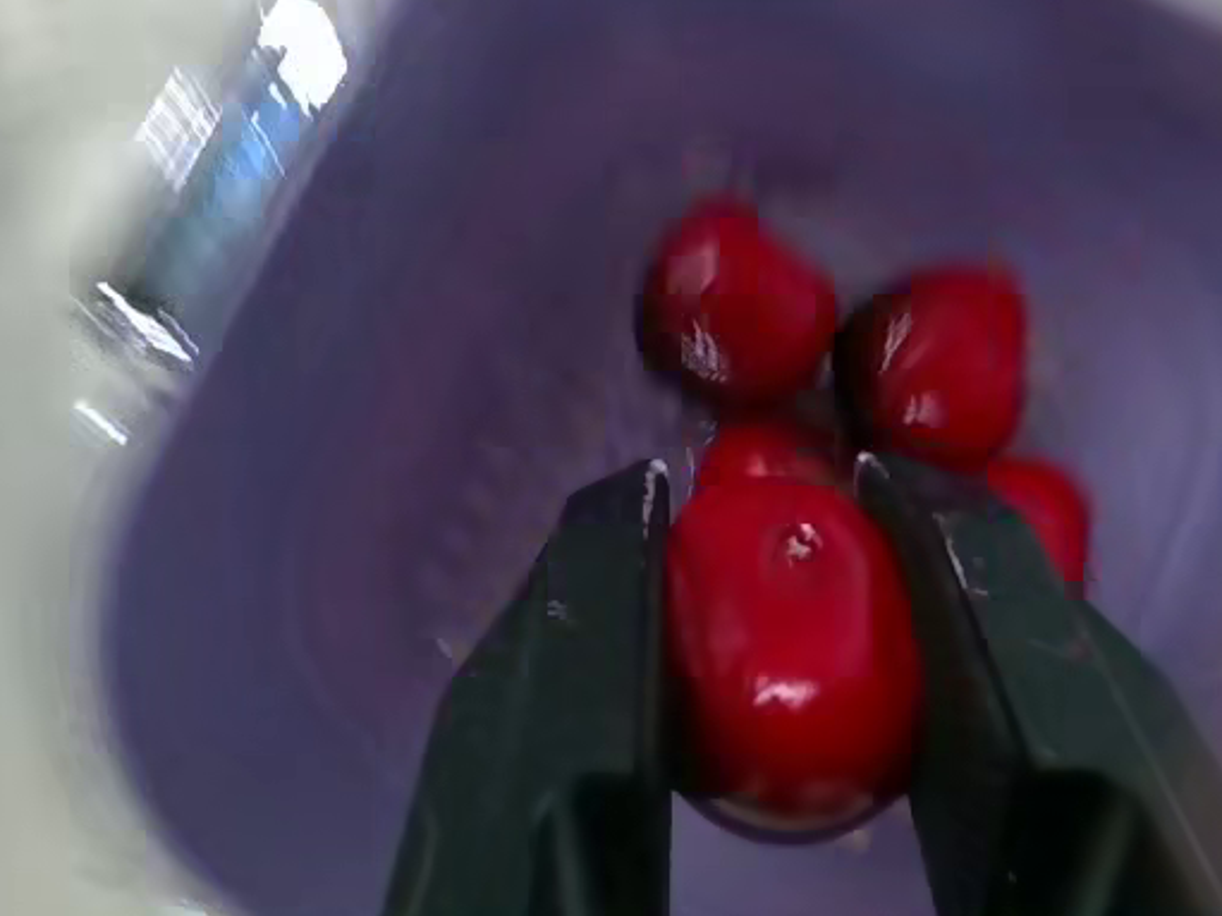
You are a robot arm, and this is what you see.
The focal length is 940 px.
Q1. Set the gripper width for the others: how wide is it in centimetres? Digits only.
A1. 3.1

Q2. How far is the others from me, looking through this camera in centimetres? Digits only.
A2. 13.9

Q3. how far away is the single cherry from the camera in this shot
Answer in centimetres. Digits only.
A3. 7.1

